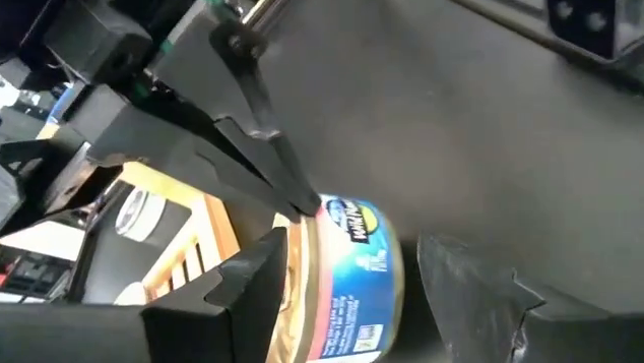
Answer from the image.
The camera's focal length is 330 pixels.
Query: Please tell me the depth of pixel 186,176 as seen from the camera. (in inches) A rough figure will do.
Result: 5 in
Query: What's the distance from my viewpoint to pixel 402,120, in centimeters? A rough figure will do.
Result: 24 cm
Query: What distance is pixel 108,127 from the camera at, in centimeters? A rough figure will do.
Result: 11 cm
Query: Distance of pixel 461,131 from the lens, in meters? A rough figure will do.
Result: 0.20 m
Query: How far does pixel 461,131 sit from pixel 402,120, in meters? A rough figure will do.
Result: 0.05 m
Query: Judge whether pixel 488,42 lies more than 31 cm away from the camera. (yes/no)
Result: no
